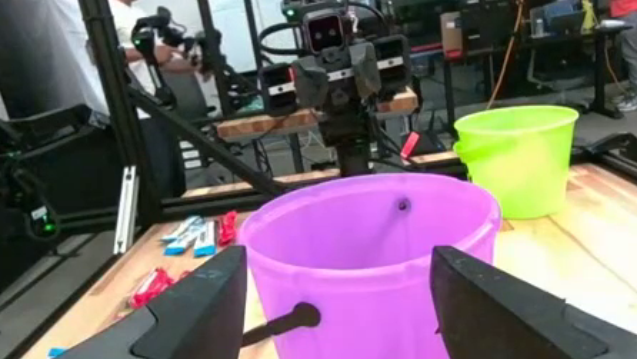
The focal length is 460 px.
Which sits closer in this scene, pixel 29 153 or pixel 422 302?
pixel 422 302

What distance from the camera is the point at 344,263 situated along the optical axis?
0.408 metres

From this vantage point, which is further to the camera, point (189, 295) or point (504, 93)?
point (504, 93)

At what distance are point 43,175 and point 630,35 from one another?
443.0 cm

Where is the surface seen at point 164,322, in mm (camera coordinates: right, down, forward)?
(-22, 21, 66)

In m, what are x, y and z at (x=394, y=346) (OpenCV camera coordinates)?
(0.043, 0.093, 0.258)

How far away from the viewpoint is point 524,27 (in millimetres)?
3964

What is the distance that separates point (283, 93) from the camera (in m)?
0.581

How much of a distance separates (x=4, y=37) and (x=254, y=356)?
3475 mm

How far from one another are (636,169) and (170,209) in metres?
0.716

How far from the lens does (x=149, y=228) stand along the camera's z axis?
793 mm

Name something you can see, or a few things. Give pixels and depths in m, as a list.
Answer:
- purple bucket (367, 293): 0.243 m

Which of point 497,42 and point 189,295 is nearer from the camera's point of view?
point 189,295

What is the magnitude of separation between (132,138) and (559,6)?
13.294ft

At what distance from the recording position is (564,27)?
389.8 centimetres

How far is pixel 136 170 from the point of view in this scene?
2.520 feet

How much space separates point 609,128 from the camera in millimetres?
3502

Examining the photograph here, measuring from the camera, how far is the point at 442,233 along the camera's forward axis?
373mm
